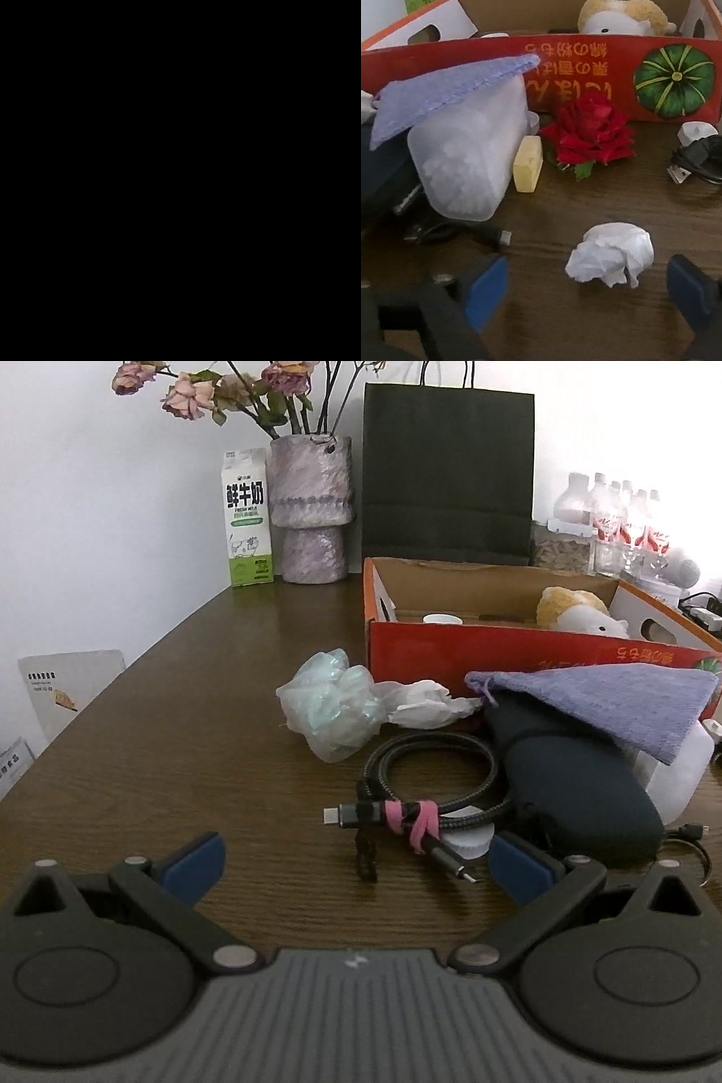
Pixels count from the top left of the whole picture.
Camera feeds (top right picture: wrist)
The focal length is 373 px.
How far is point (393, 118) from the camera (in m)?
0.17
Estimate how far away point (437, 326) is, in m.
0.07
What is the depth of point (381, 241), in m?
0.20
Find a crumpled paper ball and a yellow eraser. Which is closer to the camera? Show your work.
Crumpled paper ball: at (613, 257), depth ≈ 15.9 cm
Yellow eraser: at (528, 165), depth ≈ 21.9 cm
Comparison: 15.9 < 21.9
Closer to the camera: crumpled paper ball
